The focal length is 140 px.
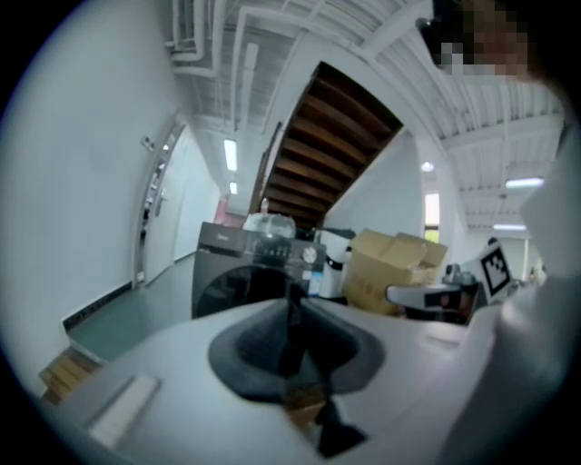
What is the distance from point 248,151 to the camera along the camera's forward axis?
245.8 cm

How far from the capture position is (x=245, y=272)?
0.537 meters

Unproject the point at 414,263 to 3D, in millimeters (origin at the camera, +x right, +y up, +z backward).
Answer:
(717, -181, -632)

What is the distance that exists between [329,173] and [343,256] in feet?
4.098

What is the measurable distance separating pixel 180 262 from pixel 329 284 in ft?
8.579

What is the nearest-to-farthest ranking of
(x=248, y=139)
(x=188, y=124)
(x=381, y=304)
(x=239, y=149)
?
(x=381, y=304) → (x=188, y=124) → (x=248, y=139) → (x=239, y=149)

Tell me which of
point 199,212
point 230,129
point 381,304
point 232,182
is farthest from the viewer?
point 232,182

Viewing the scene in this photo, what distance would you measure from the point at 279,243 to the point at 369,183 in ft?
6.186

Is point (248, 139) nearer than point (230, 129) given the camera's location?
No

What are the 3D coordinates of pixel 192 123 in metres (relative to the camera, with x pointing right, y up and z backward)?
(-1.440, 1.606, -1.406)

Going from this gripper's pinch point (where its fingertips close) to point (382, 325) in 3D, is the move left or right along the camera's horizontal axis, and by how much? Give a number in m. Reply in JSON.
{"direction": "right", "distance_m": 0.033}

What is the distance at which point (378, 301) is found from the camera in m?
0.771

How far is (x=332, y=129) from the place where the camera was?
1.395 metres

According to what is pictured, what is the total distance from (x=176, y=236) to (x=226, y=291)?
220.1cm

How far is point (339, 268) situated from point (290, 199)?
134.4 cm

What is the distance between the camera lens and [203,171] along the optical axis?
2503 millimetres

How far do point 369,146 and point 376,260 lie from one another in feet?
5.193

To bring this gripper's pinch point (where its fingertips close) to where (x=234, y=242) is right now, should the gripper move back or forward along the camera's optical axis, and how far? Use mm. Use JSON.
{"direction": "forward", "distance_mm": 425}

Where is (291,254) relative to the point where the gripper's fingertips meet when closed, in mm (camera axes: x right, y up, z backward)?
(-8, -42, -485)

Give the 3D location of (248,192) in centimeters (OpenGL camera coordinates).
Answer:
(-145.5, 137.4, -435.6)

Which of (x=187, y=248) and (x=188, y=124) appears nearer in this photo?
(x=188, y=124)

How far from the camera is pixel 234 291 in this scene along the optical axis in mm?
521

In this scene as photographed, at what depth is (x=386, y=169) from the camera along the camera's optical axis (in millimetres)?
1547

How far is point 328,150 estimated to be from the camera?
1624 mm

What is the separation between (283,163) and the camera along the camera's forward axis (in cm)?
169.8

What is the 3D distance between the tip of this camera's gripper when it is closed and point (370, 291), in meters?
0.987

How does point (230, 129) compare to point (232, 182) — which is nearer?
point (230, 129)
